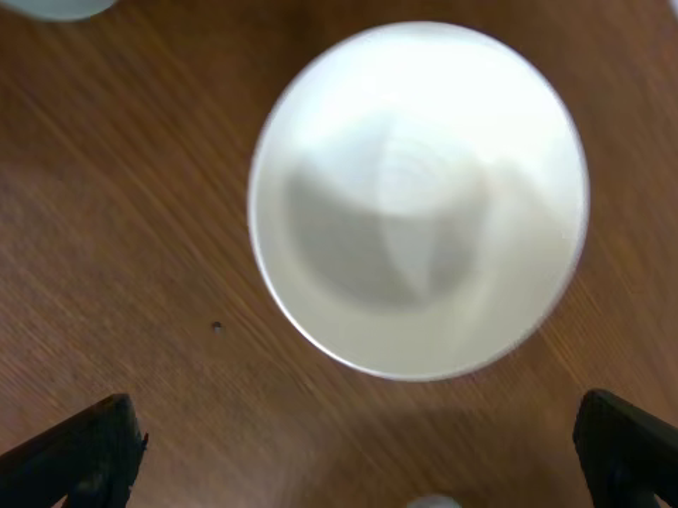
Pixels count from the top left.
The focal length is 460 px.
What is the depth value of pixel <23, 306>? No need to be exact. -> 18 centimeters
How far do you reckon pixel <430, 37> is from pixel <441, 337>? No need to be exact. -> 11 centimeters
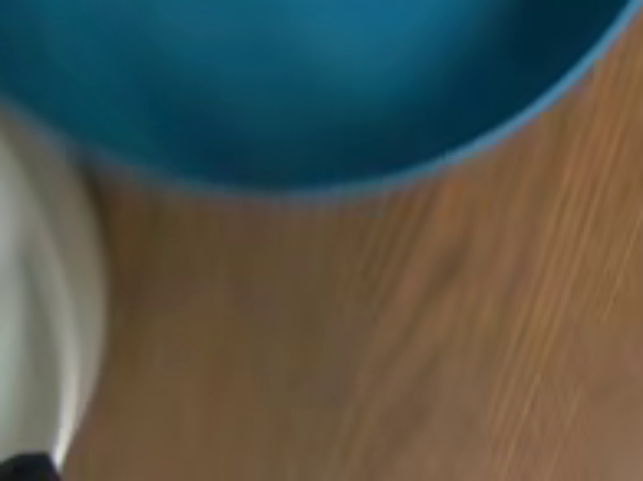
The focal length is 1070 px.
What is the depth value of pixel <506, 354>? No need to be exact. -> 30 centimeters
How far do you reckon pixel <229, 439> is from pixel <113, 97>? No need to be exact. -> 12 centimeters
